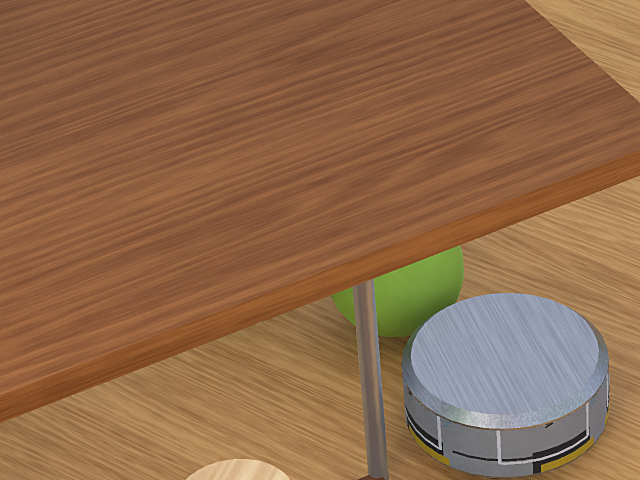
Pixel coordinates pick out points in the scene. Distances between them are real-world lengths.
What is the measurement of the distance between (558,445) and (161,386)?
180mm

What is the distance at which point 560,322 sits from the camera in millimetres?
1166

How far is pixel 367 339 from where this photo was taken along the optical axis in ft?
3.584

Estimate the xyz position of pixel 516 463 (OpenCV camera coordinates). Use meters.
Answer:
(0.079, 0.090, 1.134)

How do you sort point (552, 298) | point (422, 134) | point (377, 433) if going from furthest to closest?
point (552, 298) > point (377, 433) > point (422, 134)

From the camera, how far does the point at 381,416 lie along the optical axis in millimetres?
1119

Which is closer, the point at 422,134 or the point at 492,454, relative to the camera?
the point at 422,134

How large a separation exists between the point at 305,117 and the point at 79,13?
95 mm

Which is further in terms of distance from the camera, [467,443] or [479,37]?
[467,443]

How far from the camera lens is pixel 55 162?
81.4cm

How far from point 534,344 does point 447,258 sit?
62mm

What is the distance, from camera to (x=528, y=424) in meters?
1.123

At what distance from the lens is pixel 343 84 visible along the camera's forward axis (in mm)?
834

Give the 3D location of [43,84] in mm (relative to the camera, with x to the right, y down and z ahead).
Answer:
(-83, -47, 846)

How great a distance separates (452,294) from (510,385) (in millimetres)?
75

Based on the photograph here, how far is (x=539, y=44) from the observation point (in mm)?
844

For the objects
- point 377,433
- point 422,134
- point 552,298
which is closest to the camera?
point 422,134

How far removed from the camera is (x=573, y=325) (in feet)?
3.818

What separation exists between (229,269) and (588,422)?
15.75 inches

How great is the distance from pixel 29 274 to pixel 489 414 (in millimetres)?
385

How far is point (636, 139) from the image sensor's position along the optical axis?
802mm

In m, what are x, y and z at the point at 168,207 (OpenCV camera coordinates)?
(-0.043, -0.009, 0.793)
